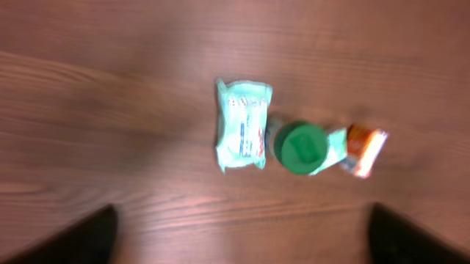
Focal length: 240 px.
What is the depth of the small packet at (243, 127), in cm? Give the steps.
Real size ~ 12.3 cm
Endpoints: (243, 166), (244, 81)
Size in the image = sqrt((244 - 243)**2 + (166 - 81)**2) = 85 px
Depth = focal length * real size / size in the image = 240 * 12.3 / 85 = 34.7 cm
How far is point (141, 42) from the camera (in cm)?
30.1
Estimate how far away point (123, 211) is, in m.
0.349
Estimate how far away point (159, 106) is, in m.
0.325
